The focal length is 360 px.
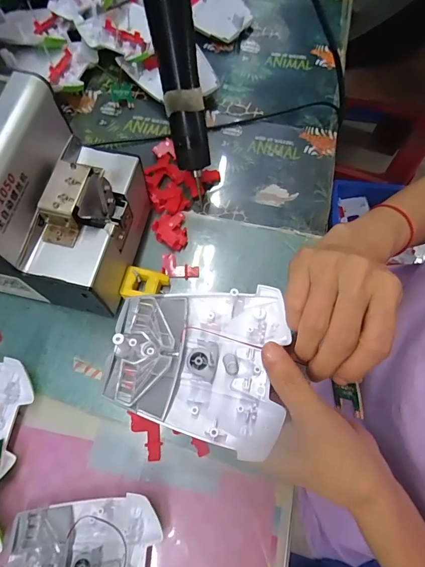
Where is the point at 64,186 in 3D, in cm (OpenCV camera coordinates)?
(-10.8, -7.1, 26.4)

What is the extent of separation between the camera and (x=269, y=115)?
0.43 m

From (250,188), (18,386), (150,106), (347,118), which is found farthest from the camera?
(347,118)

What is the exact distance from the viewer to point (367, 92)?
816 mm

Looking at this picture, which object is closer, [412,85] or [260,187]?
[260,187]

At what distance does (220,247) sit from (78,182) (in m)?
0.15

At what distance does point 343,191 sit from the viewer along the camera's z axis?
102.7 cm

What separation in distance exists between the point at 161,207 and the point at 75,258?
0.13m

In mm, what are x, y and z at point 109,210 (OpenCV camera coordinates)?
(-83, -58, 289)

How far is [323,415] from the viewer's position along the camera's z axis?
7.94 inches

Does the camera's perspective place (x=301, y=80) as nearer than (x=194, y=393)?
No

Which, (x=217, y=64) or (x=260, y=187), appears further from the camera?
(x=217, y=64)

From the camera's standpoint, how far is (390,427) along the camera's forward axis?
30.0cm

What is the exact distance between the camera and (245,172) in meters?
0.40

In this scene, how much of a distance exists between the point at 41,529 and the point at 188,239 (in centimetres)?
27.0

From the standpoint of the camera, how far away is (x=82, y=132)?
41.3 cm

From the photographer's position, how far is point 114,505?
10.49 inches

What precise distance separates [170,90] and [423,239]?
284mm

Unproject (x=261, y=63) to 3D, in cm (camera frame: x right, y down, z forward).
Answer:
(6.1, -27.4, 44.8)

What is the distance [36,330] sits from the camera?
334 millimetres

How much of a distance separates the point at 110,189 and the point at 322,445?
0.23m

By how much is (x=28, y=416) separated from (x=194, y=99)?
311 millimetres

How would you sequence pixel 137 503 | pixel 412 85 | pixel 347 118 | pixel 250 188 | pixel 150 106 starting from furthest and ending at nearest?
pixel 347 118
pixel 412 85
pixel 150 106
pixel 250 188
pixel 137 503
